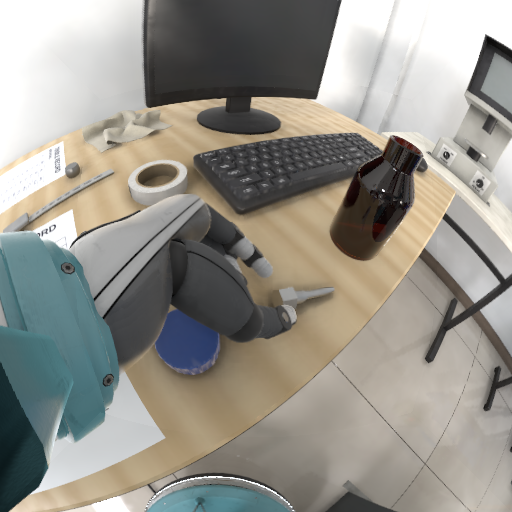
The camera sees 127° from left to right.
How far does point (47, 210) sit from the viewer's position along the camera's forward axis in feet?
0.77

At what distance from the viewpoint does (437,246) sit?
1.24 metres

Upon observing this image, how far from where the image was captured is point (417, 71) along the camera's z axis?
0.81 m

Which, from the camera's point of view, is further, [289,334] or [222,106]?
[222,106]

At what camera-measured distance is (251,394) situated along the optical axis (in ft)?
0.51

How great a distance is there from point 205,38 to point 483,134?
3.406 ft

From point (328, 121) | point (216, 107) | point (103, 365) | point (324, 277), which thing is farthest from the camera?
point (328, 121)

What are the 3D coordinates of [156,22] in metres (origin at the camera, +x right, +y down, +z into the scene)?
(-0.159, -0.374, 0.207)

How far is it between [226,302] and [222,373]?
10.1cm

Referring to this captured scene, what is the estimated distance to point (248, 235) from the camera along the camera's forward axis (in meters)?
0.25

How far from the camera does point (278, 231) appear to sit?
0.26 m

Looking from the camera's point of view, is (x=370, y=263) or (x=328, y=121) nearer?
(x=370, y=263)

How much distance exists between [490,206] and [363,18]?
1054mm

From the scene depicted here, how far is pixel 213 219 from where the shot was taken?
14.3cm

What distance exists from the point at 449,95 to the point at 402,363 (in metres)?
1.49

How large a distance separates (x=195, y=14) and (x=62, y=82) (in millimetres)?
408

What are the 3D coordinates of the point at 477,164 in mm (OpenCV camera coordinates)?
(801, -331, 511)

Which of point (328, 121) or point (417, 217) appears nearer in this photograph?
point (417, 217)

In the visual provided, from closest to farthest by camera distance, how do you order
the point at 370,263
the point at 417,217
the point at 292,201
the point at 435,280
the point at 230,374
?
the point at 230,374 → the point at 370,263 → the point at 292,201 → the point at 417,217 → the point at 435,280

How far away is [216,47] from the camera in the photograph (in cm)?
29.5

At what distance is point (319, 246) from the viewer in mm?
256

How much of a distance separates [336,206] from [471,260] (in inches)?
58.50

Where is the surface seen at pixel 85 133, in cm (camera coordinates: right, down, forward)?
(-37.6, -27.0, 36.0)
